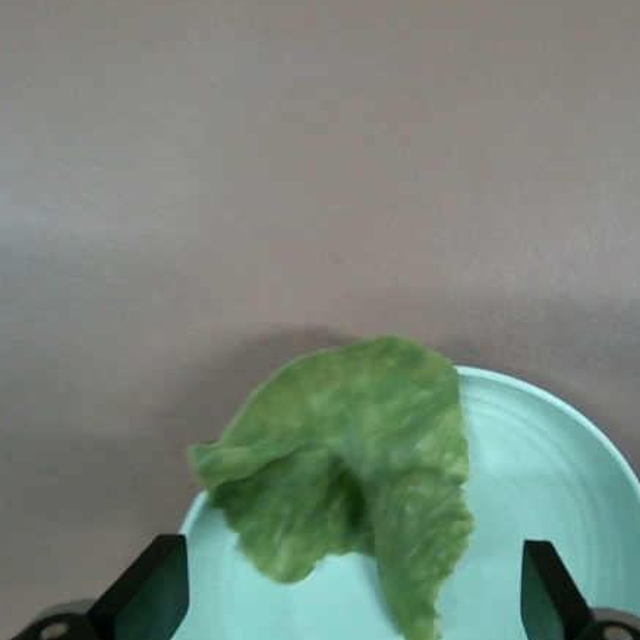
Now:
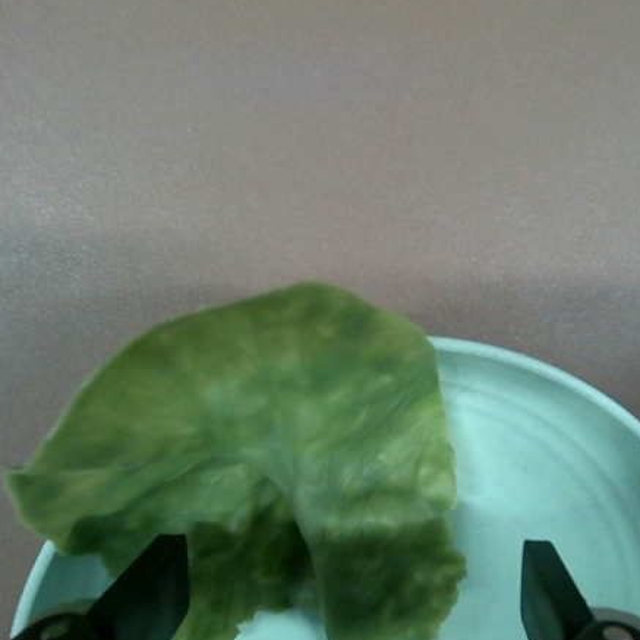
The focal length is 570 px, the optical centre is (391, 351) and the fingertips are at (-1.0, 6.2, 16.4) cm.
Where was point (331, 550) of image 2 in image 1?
[383, 508]
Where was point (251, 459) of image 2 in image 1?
[330, 445]
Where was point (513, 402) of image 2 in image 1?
[509, 410]
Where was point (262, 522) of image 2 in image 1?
[335, 488]
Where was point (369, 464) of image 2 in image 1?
[410, 451]
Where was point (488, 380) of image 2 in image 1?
[492, 394]
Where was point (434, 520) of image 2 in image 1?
[453, 490]
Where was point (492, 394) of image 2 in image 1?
[495, 404]
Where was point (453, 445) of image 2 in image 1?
[467, 439]
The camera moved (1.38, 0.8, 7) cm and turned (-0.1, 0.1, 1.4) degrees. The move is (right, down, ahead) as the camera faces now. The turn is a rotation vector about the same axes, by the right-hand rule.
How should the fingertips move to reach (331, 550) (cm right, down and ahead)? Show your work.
Match in image 1: (383, 508)
Lens distortion: small
With the camera's turn undone = (383, 508) rotated by (0.1, -0.1, -1.4) degrees = (386, 507)
Disparity in x = 386 - 331 = 55 px
Pixels from centre = 386 - 391 = -5 px
Depth = (focal length × move right - pixels from centre × move ahead) / disparity = (570 × 1.38 - (-5) × 7) / 55 = (786.6 - (-35)) / 55 = 821.6 / 55 = 14.9 cm
Right of the camera = (x - centre x) × depth / focal length = (331 - 391) × 14.9 / 570 = -1.6 cm
Down from the camera = (y - centre y) × depth / focal length = (550 - 351) × 14.9 / 570 = 5.2 cm
From the fingertips = (right, down, depth) - fingertips = (-1.6, 5.2, 14.9) - (-1.0, 6.2, 16.4) = (-0.6, -1.0, -1.5) cm
Would the fingertips close on that exact spot? maybe
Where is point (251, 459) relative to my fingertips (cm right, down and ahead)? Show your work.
Match in image 1: (330, 445)
Lens distortion: small
With the camera's turn undone = (330, 445) rotated by (0.1, -0.1, -1.4) degrees = (331, 445)
Disparity in x = 331 - 251 = 80 px
Pixels from centre = 331 - 391 = -60 px
Depth = (focal length × move right - pixels from centre × move ahead) / disparity = (570 × 1.38 - (-60) × 7) / 80 = (786.6 - (-420)) / 80 = 1206.6 / 80 = 15.1 cm
Right of the camera = (x - centre x) × depth / focal length = (251 - 391) × 15.1 / 570 = -3.7 cm
Down from the camera = (y - centre y) × depth / focal length = (459 - 351) × 15.1 / 570 = 2.9 cm
From the fingertips = (right, down, depth) - fingertips = (-3.7, 2.9, 15.1) - (-1.0, 6.2, 16.4) = (-2.7, -3.3, -1.3) cm
Would the fingertips close on that exact spot? no
